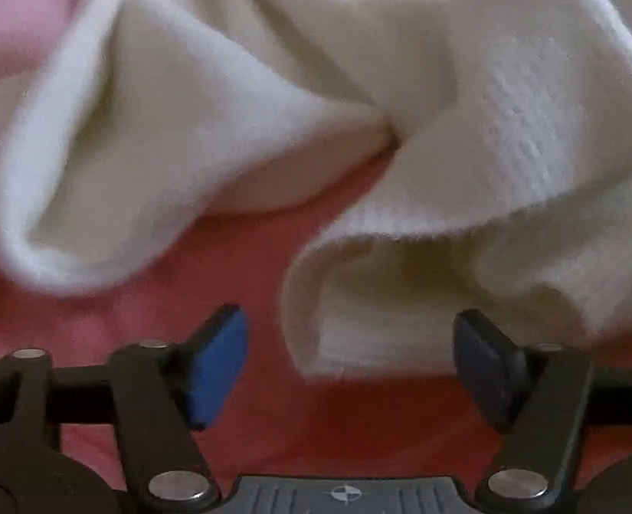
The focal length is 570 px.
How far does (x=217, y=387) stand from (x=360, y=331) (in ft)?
0.232

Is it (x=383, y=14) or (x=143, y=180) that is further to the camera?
(x=383, y=14)

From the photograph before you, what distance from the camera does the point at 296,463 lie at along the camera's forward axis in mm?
167

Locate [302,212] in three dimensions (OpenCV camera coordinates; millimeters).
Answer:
(-6, -18, 229)

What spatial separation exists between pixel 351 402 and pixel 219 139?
0.352ft

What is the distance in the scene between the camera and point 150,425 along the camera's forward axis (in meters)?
0.076

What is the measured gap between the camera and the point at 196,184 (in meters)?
0.207

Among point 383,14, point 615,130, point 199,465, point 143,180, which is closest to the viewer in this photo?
point 199,465

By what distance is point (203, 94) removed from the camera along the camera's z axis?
0.705ft

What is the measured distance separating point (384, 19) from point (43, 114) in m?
0.159

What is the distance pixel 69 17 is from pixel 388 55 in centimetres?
21.3

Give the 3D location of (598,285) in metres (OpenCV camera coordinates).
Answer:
(0.082, 0.010, 0.152)

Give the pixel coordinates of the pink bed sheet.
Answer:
(209, 294)

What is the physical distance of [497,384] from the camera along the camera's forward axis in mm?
97

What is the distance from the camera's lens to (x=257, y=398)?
183mm

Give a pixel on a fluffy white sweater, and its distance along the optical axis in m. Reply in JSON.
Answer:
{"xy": [424, 49], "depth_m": 0.245}

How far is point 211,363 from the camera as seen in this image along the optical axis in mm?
103

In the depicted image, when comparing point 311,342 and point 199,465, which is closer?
point 199,465

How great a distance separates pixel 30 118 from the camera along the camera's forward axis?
187mm
